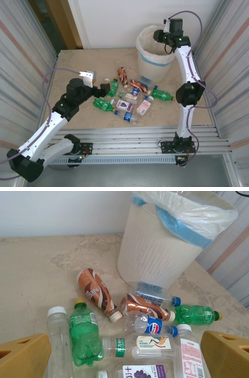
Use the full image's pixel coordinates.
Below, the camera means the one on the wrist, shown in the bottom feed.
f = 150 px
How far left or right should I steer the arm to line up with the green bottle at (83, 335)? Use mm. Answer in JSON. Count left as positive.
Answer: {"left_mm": 81}
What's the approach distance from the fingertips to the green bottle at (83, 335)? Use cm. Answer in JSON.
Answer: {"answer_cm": 15.8}
